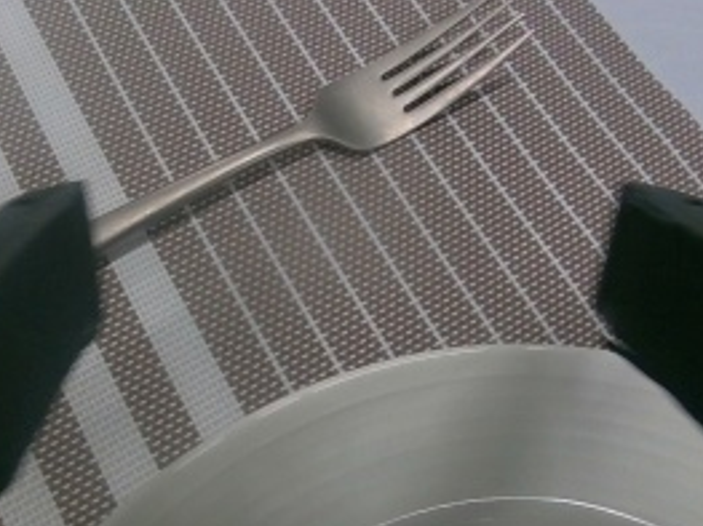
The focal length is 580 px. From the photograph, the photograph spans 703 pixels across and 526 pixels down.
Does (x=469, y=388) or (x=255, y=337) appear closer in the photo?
(x=469, y=388)

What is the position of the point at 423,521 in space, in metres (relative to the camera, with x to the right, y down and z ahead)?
(0.013, 0.049, 0.110)

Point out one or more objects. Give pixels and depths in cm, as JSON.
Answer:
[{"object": "fork", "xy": [335, 124], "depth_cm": 15.7}]

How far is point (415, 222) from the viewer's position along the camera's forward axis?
6.04 inches

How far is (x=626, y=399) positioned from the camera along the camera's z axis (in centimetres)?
11.5

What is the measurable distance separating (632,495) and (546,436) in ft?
0.068

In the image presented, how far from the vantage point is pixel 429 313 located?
0.146 m

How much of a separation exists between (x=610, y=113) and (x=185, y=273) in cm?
12.8

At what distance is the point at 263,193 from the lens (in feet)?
0.492

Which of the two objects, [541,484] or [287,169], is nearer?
[541,484]

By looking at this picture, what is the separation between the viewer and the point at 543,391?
112mm

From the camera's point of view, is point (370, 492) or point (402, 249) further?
point (402, 249)

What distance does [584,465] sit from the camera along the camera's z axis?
0.114m

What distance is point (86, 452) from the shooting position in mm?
125

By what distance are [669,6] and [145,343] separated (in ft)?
0.613

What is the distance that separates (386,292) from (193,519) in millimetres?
71

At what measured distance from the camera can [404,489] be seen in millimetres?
108

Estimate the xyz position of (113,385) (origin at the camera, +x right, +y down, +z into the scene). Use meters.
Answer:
(-0.055, 0.028, 0.130)
